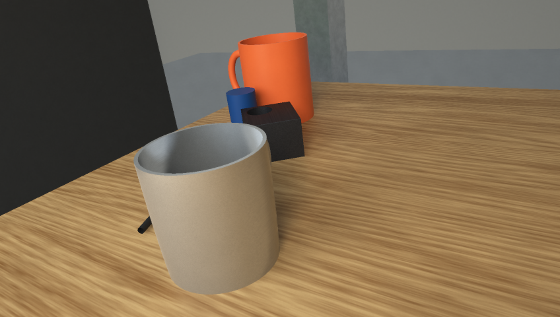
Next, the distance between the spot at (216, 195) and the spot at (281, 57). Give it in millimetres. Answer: 307 millimeters.
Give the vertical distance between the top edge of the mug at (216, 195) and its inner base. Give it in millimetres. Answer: 84 millimeters.
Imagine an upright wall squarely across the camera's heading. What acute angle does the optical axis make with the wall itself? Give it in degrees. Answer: 66 deg.
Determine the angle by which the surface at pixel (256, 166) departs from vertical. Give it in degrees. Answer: 0 deg.
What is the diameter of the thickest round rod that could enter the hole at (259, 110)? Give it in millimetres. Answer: 30 millimeters.
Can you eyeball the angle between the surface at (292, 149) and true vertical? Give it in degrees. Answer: 0 deg.
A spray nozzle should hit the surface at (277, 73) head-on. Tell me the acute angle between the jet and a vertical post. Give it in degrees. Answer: 90 deg.
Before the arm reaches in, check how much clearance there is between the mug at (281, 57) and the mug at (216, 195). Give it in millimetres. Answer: 188 millimeters.
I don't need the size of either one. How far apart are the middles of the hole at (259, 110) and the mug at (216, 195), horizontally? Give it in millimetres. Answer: 206 millimeters.
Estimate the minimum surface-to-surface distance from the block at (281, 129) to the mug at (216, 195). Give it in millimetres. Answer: 82 millimeters.
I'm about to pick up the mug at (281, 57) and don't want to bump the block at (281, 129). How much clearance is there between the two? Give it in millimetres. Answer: 33 millimeters.
